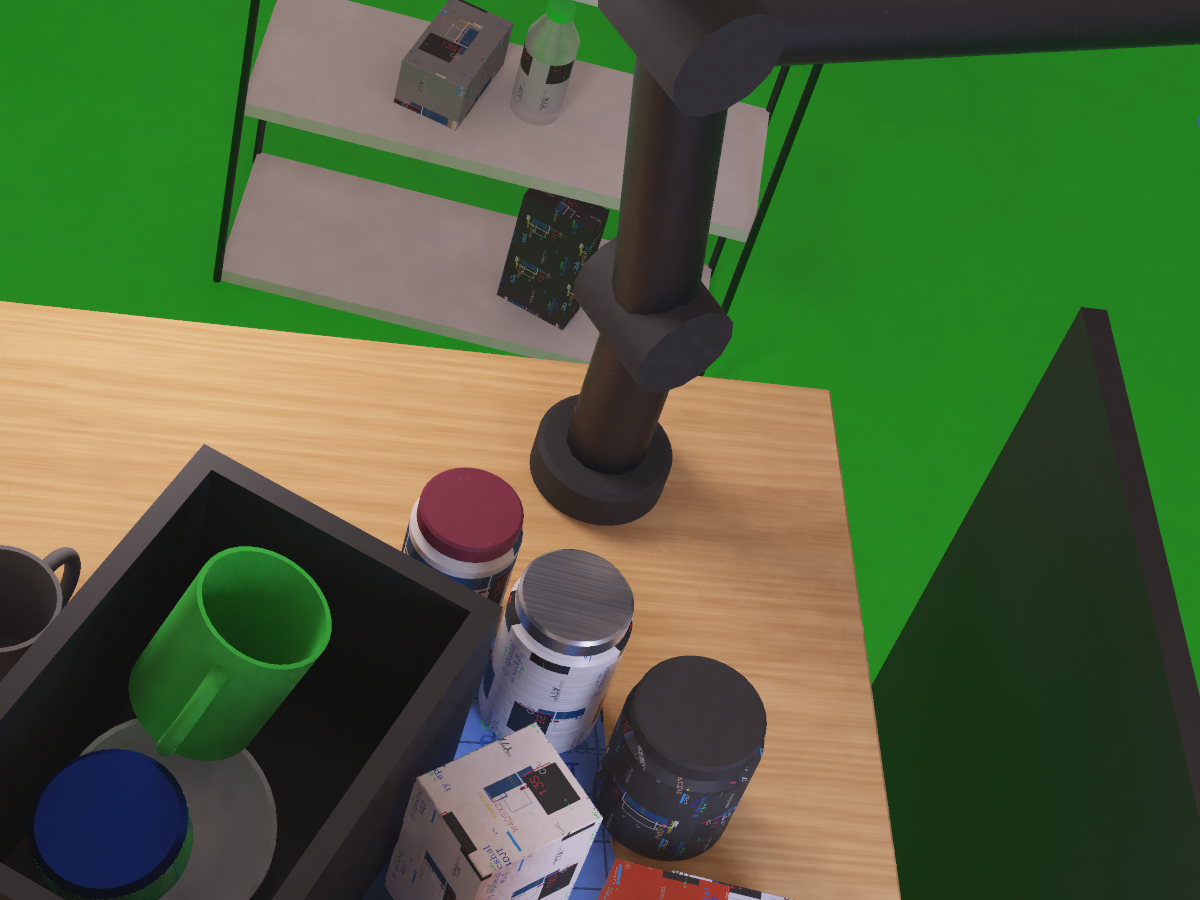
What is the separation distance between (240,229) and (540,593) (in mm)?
1451

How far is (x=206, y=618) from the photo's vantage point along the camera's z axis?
1276 millimetres

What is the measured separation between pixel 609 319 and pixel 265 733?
13.21 inches

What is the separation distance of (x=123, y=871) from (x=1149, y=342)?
203.4cm

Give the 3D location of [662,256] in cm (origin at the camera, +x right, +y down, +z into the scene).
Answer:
(3.8, -11.7, 144.3)

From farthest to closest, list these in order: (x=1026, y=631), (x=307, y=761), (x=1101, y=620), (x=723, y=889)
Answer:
(x=1026, y=631)
(x=1101, y=620)
(x=307, y=761)
(x=723, y=889)

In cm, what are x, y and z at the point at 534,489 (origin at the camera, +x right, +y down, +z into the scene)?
(-4.5, 2.7, 164.3)

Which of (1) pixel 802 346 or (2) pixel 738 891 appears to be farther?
(1) pixel 802 346

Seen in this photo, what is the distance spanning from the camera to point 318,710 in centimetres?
149.0

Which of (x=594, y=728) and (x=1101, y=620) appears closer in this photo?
(x=594, y=728)

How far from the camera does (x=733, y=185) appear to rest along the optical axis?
2.625 m

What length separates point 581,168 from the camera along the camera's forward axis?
2.589m

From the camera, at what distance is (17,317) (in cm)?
163.9

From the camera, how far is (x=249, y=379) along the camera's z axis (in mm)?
1649

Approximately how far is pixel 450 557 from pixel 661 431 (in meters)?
0.248

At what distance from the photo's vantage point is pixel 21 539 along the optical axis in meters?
1.527

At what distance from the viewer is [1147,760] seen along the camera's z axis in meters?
1.539

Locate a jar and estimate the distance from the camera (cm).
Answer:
[557,647], 141.7 cm
